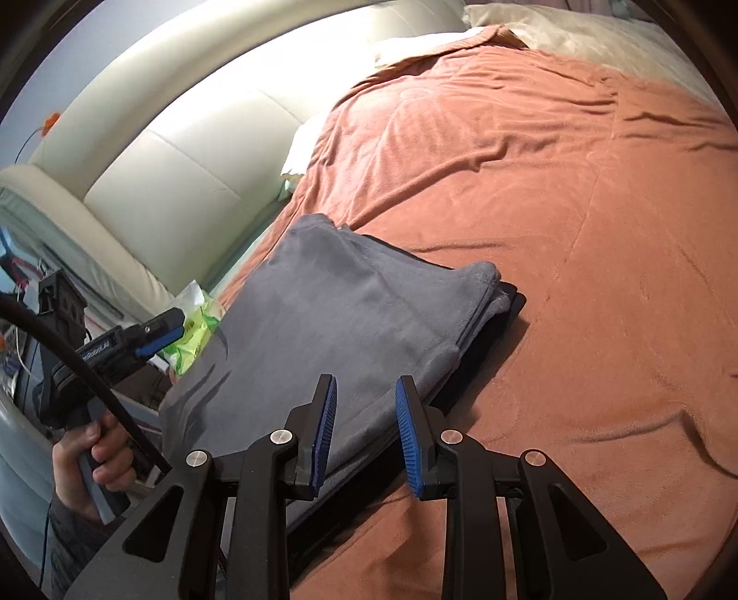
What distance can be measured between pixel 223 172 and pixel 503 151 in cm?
52.9

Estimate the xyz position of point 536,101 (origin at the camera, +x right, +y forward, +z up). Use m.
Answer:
(0.276, 0.325, 0.346)

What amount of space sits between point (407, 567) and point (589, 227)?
1.088ft

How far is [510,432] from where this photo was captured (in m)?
0.173

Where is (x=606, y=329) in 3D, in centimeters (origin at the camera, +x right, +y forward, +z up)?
(18.3, 17.1, -1.0)

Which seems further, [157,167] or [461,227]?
[157,167]

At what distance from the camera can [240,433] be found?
0.224 m

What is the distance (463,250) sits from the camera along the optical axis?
28.9cm

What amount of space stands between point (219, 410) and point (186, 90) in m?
0.830

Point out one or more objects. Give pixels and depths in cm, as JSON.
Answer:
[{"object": "orange blanket", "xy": [577, 231], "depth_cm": 23.2}, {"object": "grey garment", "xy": [351, 318], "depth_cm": 23.0}]

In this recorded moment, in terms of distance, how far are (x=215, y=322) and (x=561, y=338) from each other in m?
0.429

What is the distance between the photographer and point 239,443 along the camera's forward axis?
21.8 cm

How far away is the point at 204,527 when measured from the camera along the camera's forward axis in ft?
0.160

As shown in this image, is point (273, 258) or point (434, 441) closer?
point (434, 441)

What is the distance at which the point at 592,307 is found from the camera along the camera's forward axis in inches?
7.37

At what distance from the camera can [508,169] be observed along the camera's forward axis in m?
0.317

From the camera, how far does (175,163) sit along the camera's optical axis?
50.3 centimetres

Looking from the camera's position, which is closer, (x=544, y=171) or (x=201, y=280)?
(x=544, y=171)
